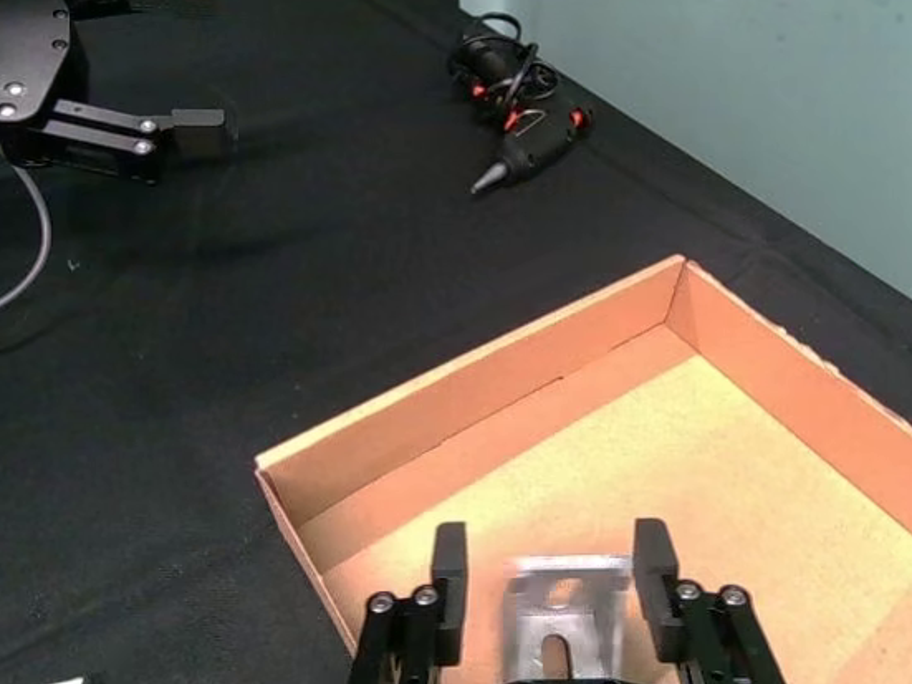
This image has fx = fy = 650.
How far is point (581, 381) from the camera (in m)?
0.289
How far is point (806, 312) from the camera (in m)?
0.337
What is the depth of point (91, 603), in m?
0.210
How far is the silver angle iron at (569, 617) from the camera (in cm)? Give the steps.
Physical span ≈ 3.8 cm
Edge pixels: (505, 617), (621, 617)
Span in pixels = 621 − 505 = 116 px
Depth = focal length × physical span / span in pixels = 650 × 3.8 / 116 = 21.3 cm
